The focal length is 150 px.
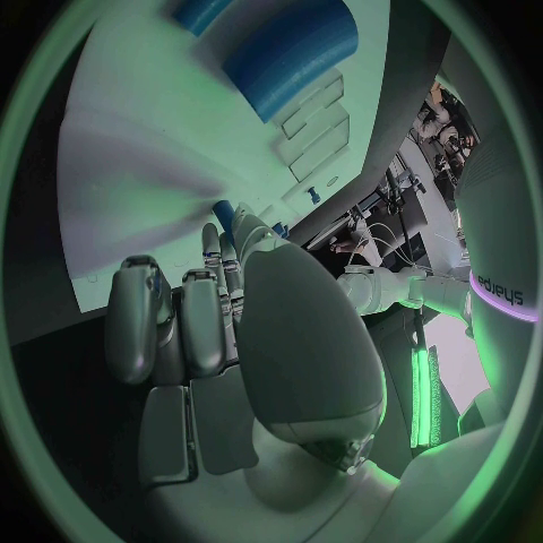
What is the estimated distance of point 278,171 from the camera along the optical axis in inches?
5.86

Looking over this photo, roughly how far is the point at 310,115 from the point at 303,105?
1.2 centimetres

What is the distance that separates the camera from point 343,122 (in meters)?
0.09

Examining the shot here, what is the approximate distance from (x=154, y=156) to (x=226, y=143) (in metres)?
0.05

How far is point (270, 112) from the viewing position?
5.5 centimetres

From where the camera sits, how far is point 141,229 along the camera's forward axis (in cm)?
10.1

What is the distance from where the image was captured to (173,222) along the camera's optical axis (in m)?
0.12

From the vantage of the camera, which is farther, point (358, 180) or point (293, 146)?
point (358, 180)

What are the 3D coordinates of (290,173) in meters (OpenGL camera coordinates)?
(0.027, 0.090, -0.162)

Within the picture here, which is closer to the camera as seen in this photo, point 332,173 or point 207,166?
point 207,166

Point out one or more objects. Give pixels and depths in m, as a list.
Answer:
- board [147,148]: 0.059 m

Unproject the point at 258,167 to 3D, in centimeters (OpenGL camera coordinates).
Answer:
(-0.8, 7.6, -12.8)

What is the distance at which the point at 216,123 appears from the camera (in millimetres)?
73

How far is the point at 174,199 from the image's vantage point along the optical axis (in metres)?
0.10

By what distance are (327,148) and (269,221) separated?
0.13 m

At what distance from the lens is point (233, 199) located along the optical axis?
149 millimetres

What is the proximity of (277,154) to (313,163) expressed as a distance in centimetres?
3.9

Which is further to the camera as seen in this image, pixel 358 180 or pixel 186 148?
pixel 358 180
